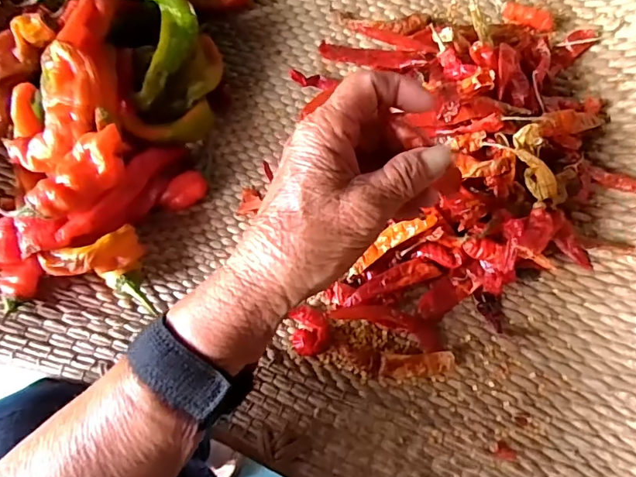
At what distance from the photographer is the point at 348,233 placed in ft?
0.663

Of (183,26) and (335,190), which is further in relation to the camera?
(183,26)

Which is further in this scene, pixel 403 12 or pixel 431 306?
pixel 403 12

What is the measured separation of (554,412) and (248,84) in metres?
0.351

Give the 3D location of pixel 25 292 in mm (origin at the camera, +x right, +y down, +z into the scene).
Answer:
(-197, 36, 332)

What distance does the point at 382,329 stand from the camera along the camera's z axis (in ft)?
1.084

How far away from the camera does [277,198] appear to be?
0.686 ft

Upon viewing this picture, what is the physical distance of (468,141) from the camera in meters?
0.334

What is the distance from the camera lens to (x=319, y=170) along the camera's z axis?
0.203 m

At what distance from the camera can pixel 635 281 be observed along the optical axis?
301 millimetres

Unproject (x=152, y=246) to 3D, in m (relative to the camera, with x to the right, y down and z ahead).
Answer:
(-0.125, 0.006, 0.363)

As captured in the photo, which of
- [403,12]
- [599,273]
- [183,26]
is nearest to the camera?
[599,273]

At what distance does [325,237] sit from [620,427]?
243 mm

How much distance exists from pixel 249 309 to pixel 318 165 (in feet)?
0.230

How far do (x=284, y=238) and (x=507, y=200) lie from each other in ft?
0.610

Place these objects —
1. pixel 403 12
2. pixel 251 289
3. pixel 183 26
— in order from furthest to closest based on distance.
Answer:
pixel 403 12, pixel 183 26, pixel 251 289

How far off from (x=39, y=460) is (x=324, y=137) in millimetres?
179

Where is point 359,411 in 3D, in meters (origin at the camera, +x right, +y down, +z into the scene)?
(0.029, 0.117, 0.308)

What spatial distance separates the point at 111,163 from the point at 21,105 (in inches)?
2.95

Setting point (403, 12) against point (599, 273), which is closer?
point (599, 273)

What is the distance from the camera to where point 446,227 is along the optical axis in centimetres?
32.5

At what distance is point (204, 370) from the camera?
20.0 centimetres

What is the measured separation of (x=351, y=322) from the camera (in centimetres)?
33.9
